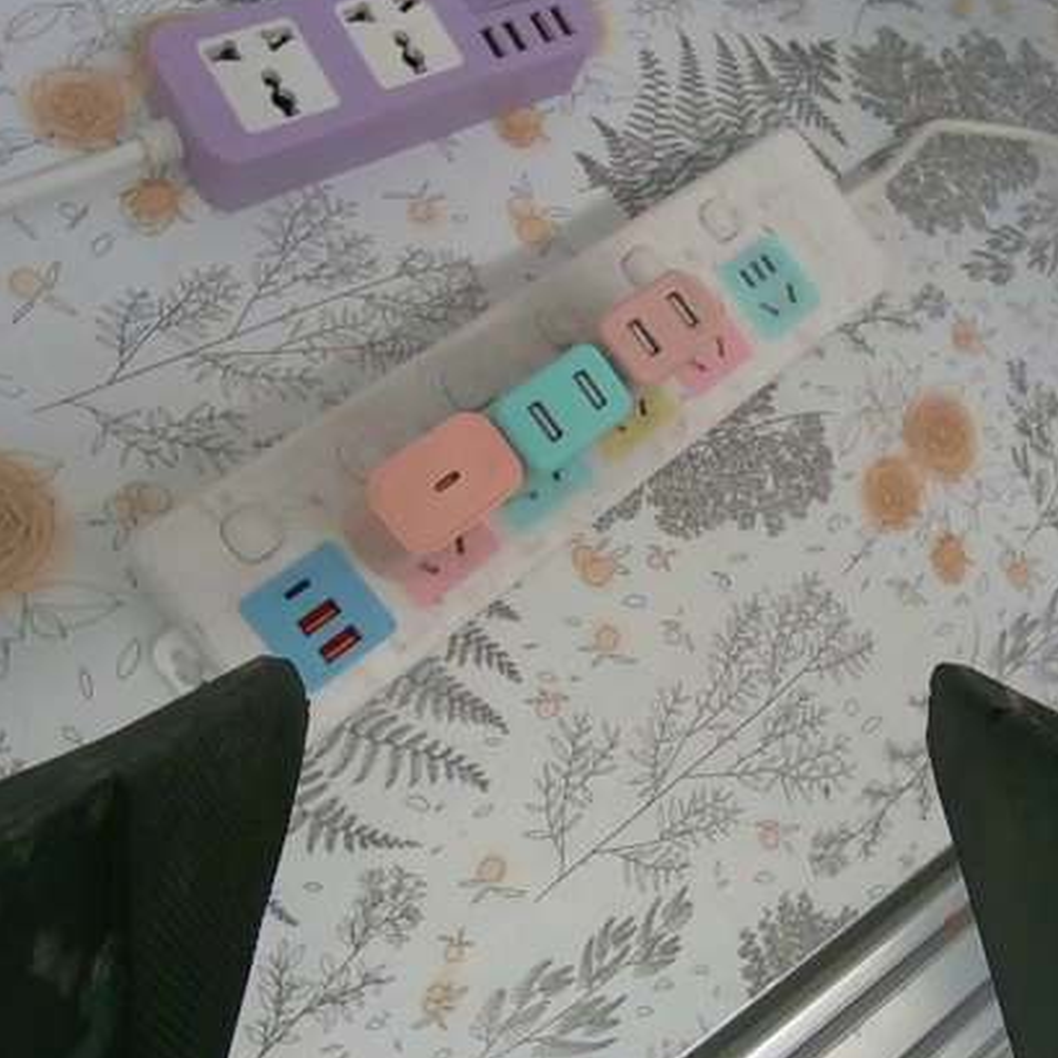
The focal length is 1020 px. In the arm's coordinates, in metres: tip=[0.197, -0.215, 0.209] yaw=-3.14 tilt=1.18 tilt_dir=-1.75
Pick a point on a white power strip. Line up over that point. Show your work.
White power strip: at (213, 560)
Spot straight below the gripper: (372, 762)
Error right in the image ≈ -0.055 m
Error up in the image ≈ 0.053 m
Image right, in the arm's axes = (cos(yaw), sin(yaw)) = (cos(-3.14), sin(-3.14)) = (-1.000, -0.002)
Image up, in the arm's axes = (-sin(yaw), cos(yaw)) = (0.002, -1.000)
Move = error right × image right + error up × image up = -0.055 × (-1.000, -0.002) + 0.053 × (0.002, -1.000) = (0.055, -0.053) m
Goal = tip + move = (0.197, -0.215) + (0.055, -0.053) = (0.252, -0.268) m
Distance to move = √(0.055² + (-0.053)²) = 0.076 m
Lined up to begin with (within 0.02 m)? 0.076 ≥ 0.02, so no
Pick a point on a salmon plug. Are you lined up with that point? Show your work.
Salmon plug: at (453, 485)
Spot straight below the gripper: (372, 762)
Error right in the image ≈ 0.004 m
Error up in the image ≈ 0.071 m
Image right, in the arm's axes = (cos(yaw), sin(yaw)) = (cos(-3.14), sin(-3.14)) = (-1.000, -0.002)
Image up, in the arm's axes = (-sin(yaw), cos(yaw)) = (0.002, -1.000)
Move = error right × image right + error up × image up = 0.004 × (-1.000, -0.002) + 0.071 × (0.002, -1.000) = (-0.004, -0.071) m
Goal = tip + move = (0.197, -0.215) + (-0.004, -0.071) = (0.193, -0.286) m
Distance to move = √((-0.004)² + (-0.071)²) = 0.071 m
Lined up (within 0.02 m)? 0.071 ≥ 0.02, so no
